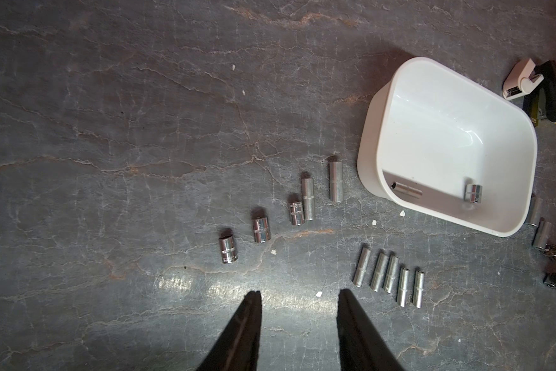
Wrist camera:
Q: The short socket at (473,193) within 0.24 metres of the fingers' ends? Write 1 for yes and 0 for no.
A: 0
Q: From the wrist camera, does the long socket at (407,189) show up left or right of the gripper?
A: Right.
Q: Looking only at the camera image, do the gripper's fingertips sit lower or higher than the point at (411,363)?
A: Higher.
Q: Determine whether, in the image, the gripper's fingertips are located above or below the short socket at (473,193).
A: Below.
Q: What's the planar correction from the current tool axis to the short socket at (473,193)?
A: Right by 10.5 inches, down by 3.0 inches.
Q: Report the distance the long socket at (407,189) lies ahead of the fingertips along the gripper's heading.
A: 8.1 inches.
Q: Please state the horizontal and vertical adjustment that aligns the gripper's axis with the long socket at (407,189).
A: Right by 6.2 inches, down by 2.5 inches.
